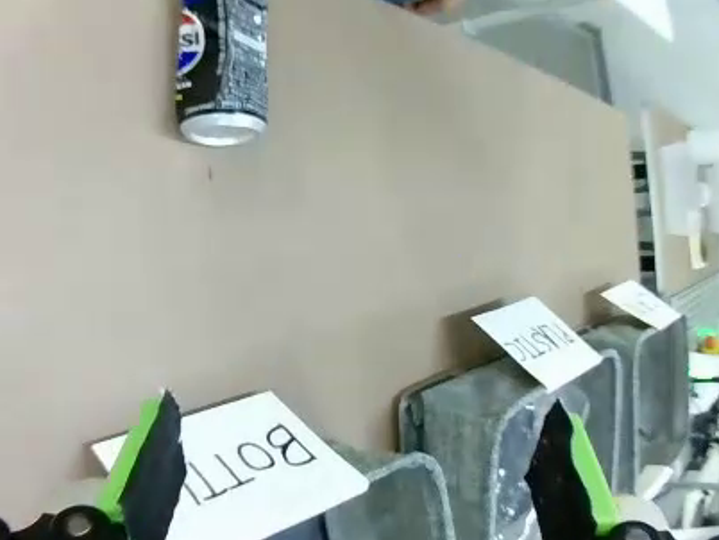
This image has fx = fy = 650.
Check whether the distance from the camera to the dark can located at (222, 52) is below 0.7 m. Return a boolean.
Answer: True
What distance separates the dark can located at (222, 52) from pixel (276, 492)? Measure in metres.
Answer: 0.257 m.
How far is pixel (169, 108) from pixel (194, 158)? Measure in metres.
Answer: 0.036 m.
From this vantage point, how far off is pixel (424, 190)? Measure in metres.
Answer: 0.583 m.
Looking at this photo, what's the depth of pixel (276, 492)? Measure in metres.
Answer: 0.341 m.
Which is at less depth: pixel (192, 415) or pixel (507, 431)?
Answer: Pixel (192, 415).
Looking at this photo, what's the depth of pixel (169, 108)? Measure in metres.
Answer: 0.384 m.
